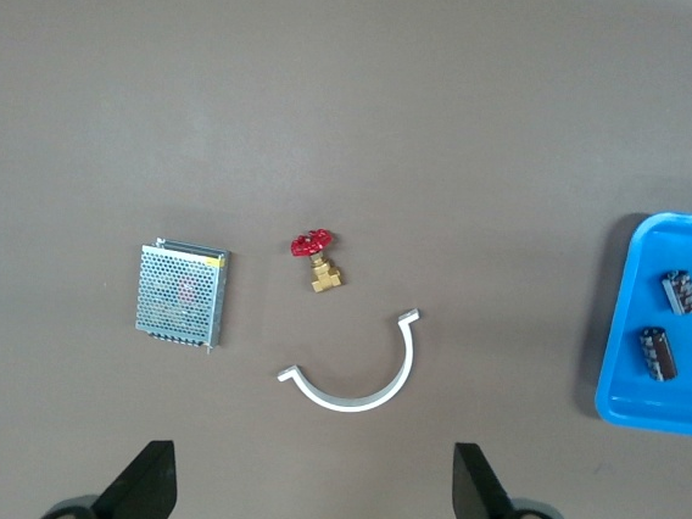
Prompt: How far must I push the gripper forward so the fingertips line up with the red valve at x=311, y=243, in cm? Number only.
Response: 40.8

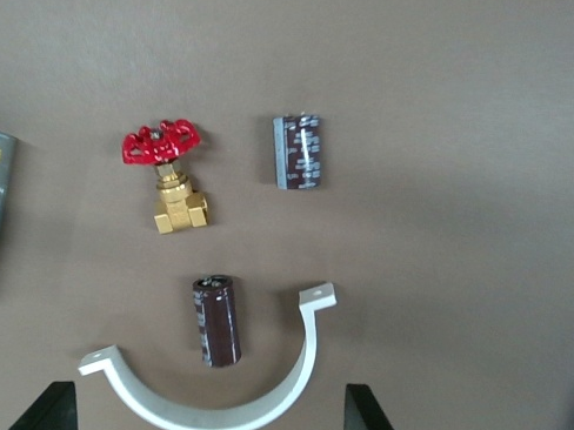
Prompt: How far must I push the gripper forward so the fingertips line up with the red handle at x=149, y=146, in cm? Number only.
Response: 12.4

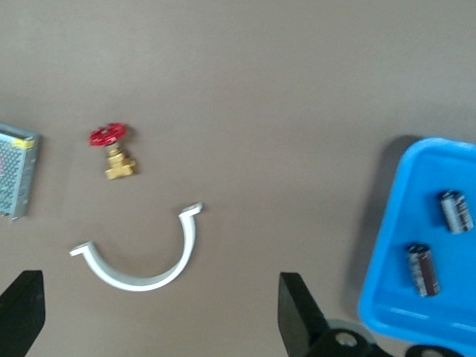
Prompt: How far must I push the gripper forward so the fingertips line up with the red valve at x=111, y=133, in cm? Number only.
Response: 36.8

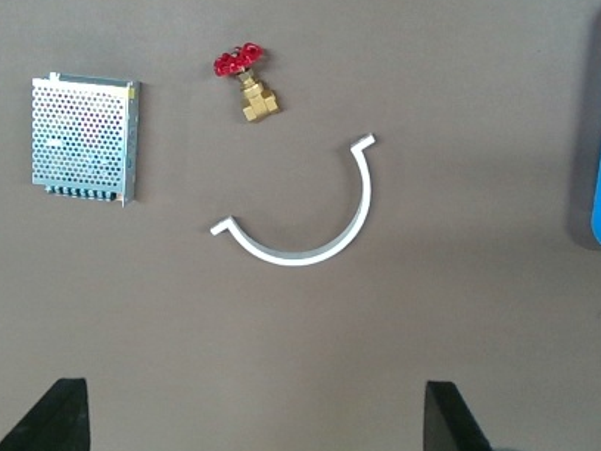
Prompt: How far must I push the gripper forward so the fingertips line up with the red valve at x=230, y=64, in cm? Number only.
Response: 41.3

